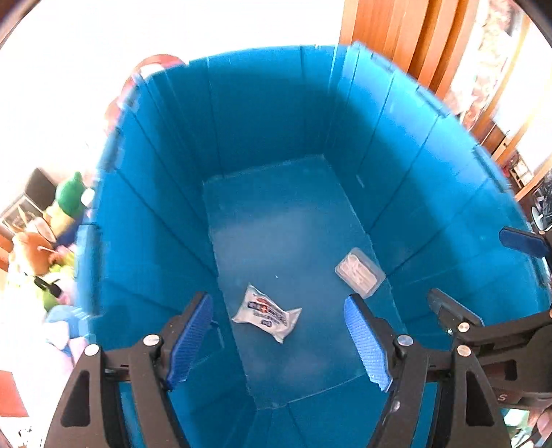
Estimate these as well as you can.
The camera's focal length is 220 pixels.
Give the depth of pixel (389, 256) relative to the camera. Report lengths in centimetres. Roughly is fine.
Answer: 36
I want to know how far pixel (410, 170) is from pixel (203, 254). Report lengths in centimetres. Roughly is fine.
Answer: 35
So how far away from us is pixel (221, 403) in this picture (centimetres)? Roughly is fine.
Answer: 20
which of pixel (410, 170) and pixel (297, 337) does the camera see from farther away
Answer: pixel (297, 337)
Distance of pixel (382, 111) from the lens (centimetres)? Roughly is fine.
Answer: 29
